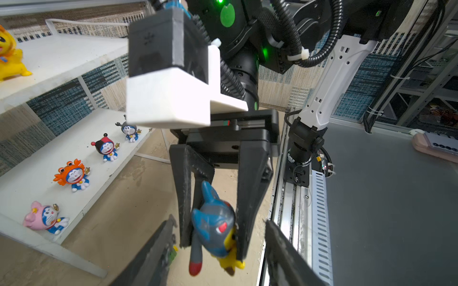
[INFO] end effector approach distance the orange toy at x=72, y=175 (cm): 14.6
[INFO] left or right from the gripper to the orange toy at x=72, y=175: left
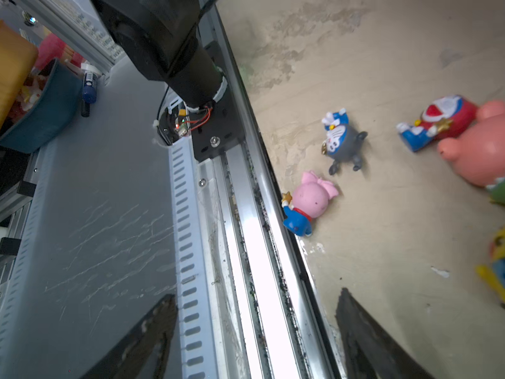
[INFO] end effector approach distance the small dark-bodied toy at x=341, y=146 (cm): 10.5
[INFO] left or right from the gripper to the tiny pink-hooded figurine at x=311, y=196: right
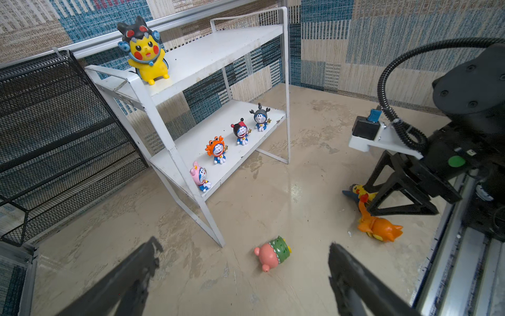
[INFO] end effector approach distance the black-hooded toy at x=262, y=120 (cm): 30.9
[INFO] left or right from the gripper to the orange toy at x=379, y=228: right
